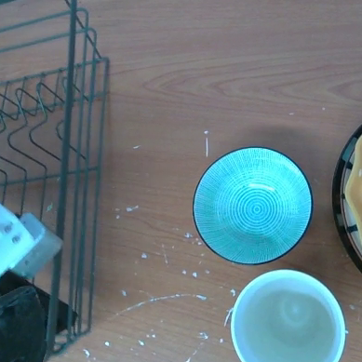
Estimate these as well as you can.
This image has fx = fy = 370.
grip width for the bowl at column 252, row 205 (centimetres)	11.1
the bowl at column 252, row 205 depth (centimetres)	38.4
